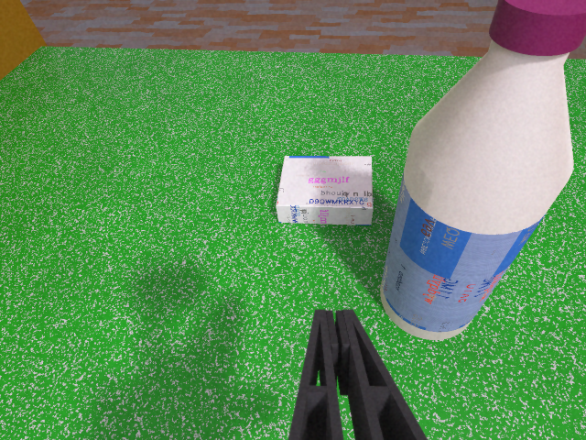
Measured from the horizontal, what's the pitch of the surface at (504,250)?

90 deg

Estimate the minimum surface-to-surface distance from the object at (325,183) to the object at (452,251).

0.043 metres

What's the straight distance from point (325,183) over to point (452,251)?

0.168 metres

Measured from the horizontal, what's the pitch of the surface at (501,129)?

63 deg

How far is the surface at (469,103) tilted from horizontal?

63 deg

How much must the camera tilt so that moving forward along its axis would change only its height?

39 deg

